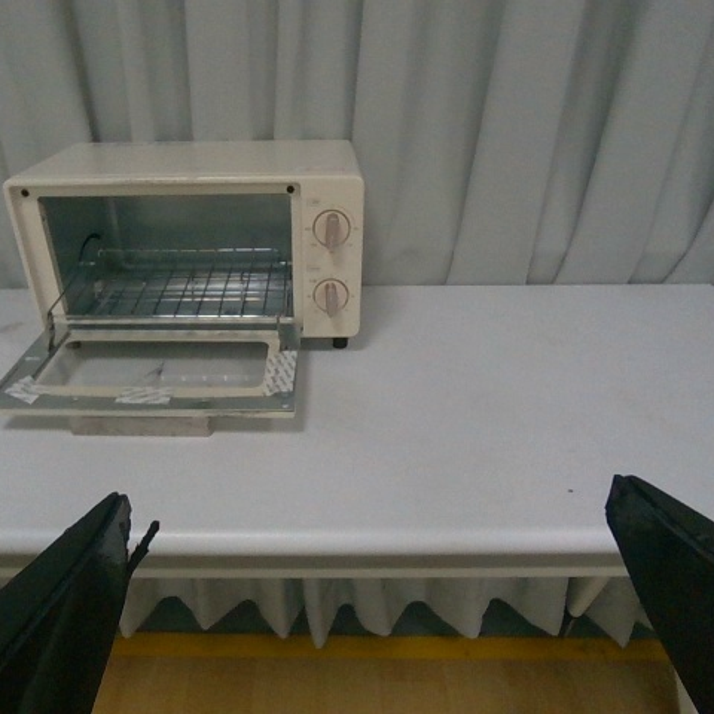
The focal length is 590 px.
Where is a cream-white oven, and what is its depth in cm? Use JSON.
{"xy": [183, 264], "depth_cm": 77.7}
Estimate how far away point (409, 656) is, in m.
1.057
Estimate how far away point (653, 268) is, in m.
0.788
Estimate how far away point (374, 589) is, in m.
0.972
